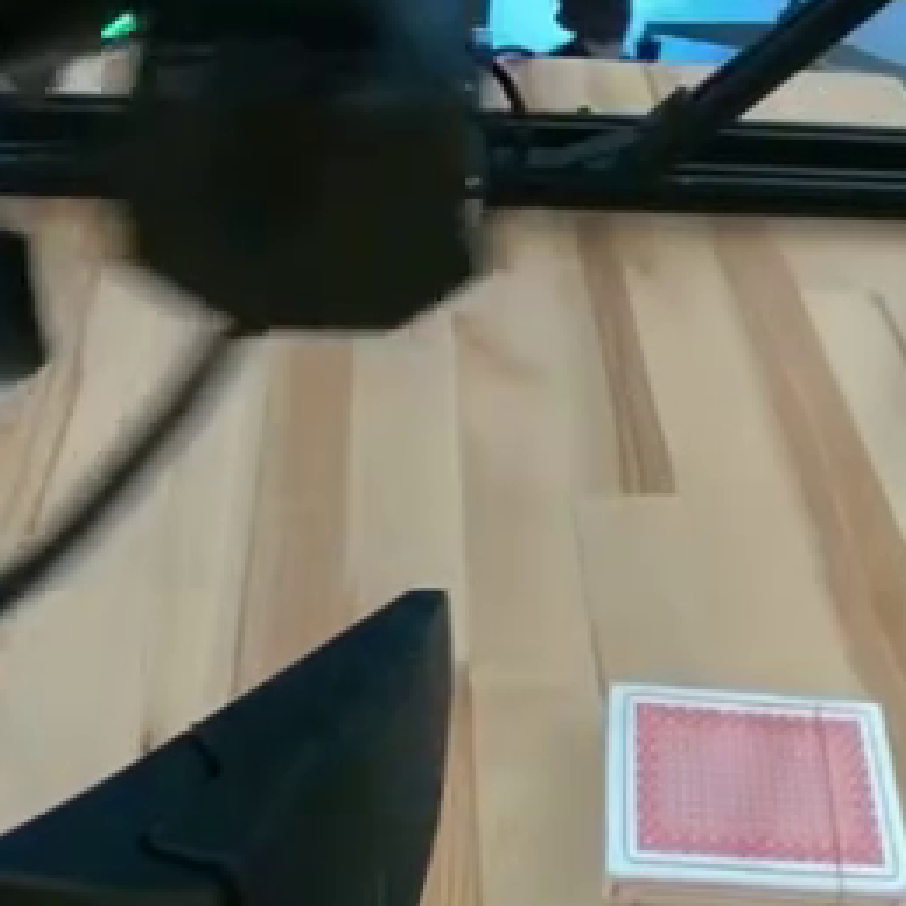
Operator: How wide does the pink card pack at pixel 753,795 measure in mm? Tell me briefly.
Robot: The pink card pack at pixel 753,795 is approximately 63 mm in width.
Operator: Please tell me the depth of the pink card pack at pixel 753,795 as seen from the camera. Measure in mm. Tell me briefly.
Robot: The range from the camera to the pink card pack at pixel 753,795 is 346 mm.
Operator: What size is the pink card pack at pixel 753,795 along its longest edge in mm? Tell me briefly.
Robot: The estimated length of the pink card pack at pixel 753,795 is 91 mm.
